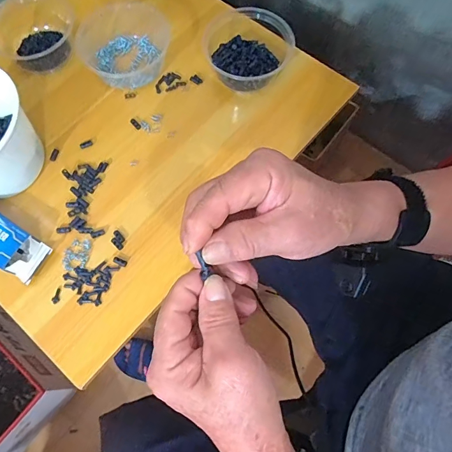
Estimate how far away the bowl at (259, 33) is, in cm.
57.8
